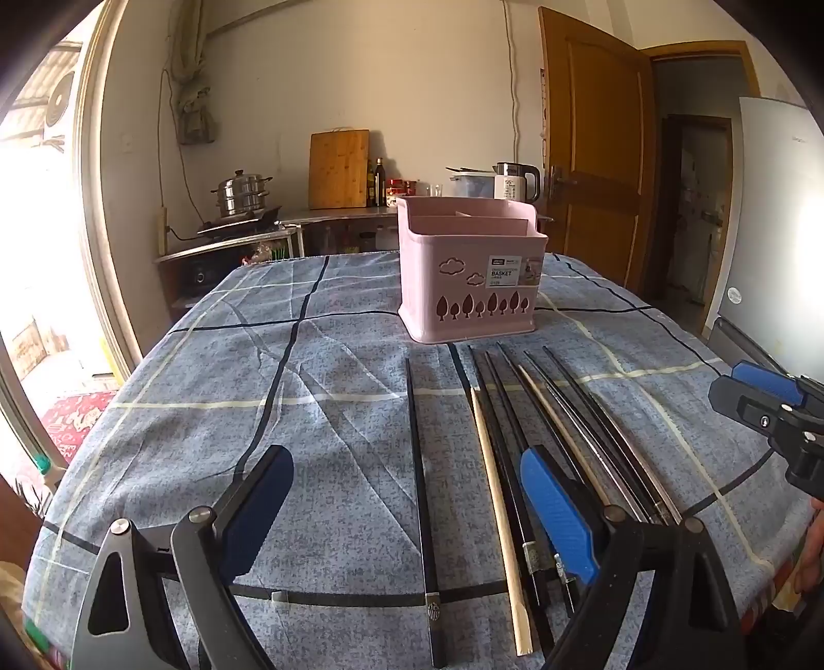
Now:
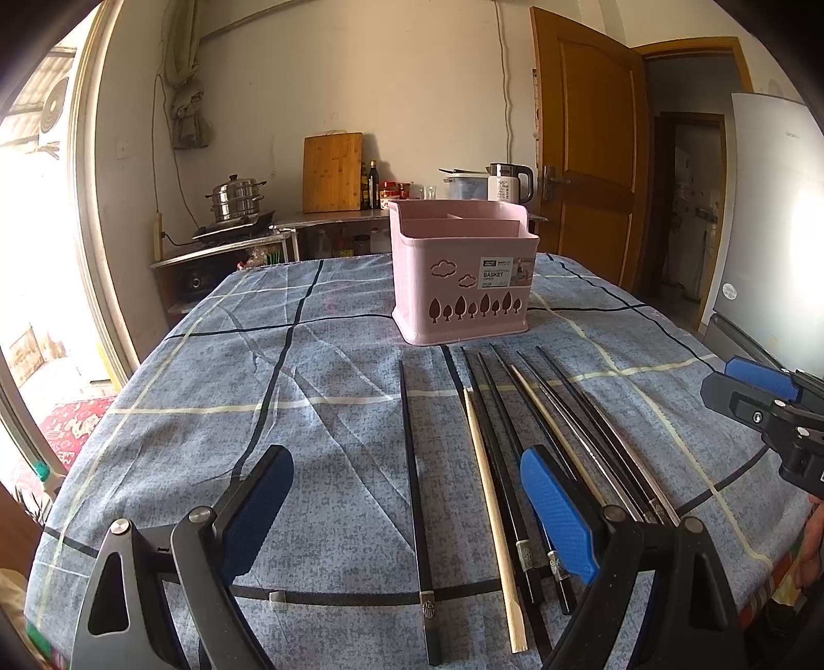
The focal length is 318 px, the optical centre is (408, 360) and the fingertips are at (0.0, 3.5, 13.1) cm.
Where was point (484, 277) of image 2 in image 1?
[492, 275]
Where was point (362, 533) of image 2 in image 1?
[367, 533]
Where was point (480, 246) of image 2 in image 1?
[489, 244]
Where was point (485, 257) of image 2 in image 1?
[494, 256]
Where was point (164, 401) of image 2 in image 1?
[167, 396]
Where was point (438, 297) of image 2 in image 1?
[445, 295]
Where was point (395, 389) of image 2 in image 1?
[402, 387]
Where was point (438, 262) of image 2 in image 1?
[446, 260]
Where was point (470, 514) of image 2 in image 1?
[476, 514]
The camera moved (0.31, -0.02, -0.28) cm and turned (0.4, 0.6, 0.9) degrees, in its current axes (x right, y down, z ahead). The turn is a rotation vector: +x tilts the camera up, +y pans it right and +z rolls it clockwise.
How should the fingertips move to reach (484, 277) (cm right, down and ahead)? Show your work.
In image 1: (492, 275)
Lens distortion: small
Corrected for the turn = (492, 275) rotated by (-0.4, -0.6, -0.9) degrees = (487, 276)
Shift in x = 487 − 484 = 3 px, too small to triangulate
Depth by eye ≈ 30.3 cm
Right of the camera ≈ 7.6 cm
Down from the camera ≈ -8.3 cm
Offset = (right, down, depth) − fingertips = (7.6, -8.3, 30.3) − (0.0, 3.5, 13.1) = (7.6, -11.8, 17.2) cm
Between the fingers? no
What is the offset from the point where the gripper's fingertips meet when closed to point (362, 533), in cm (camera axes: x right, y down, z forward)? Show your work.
In image 1: (367, 533)
Lens distortion: too large to triangulate
Depth by eye ≈ 15.1 cm
Right of the camera ≈ -2.4 cm
Down from the camera ≈ 9.3 cm
Offset = (right, down, depth) − fingertips = (-2.4, 9.3, 15.1) − (0.0, 3.5, 13.1) = (-2.4, 5.8, 2.0) cm
Between the fingers? no
